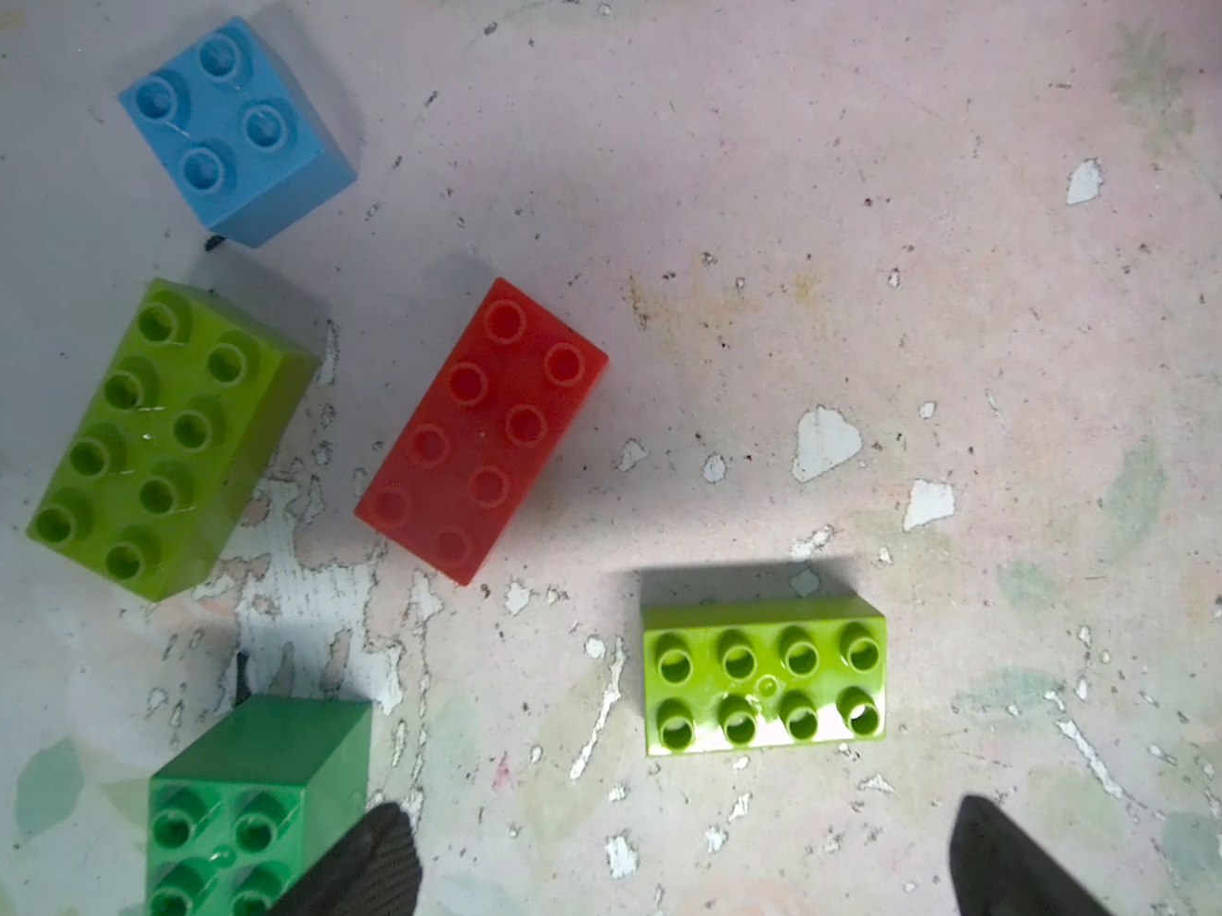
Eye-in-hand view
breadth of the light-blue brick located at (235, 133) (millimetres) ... 32
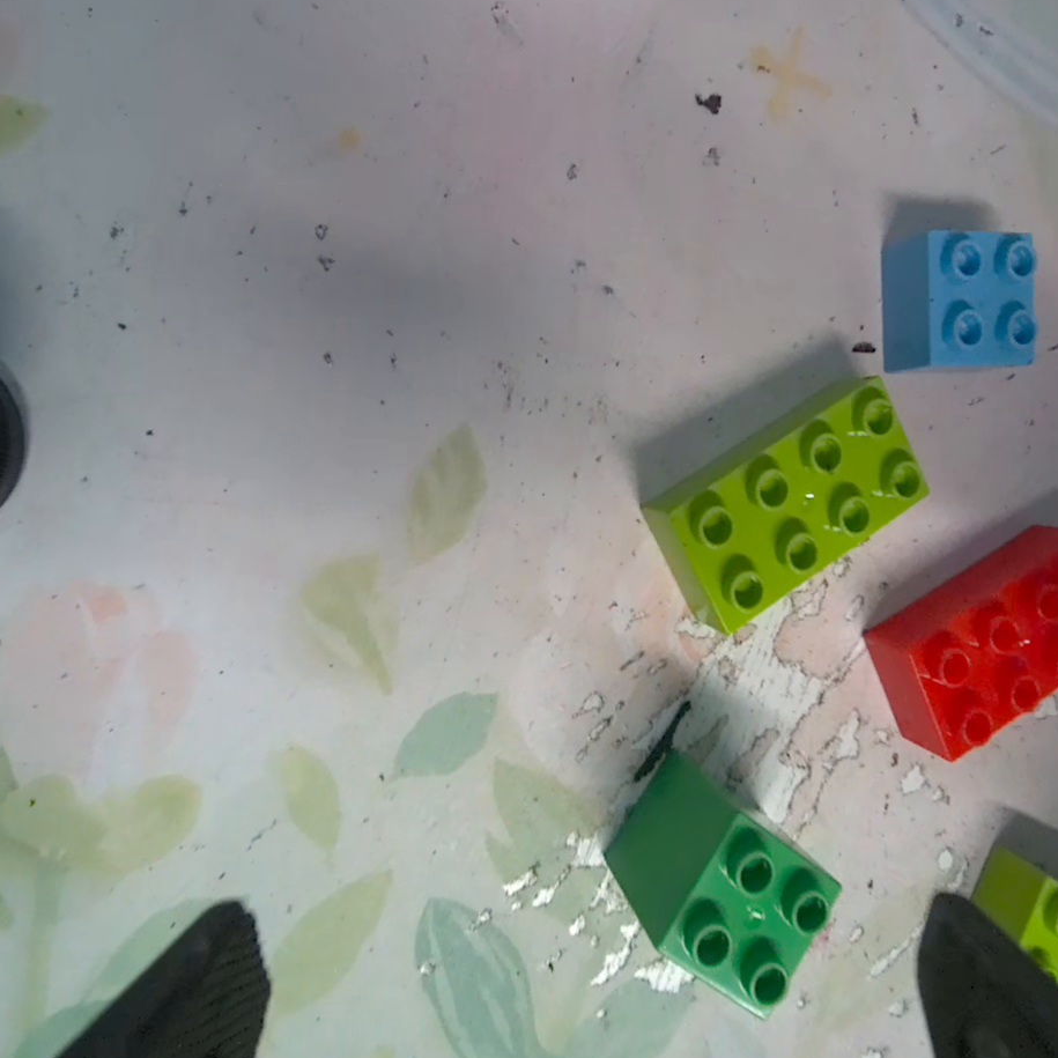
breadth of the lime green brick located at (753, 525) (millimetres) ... 34
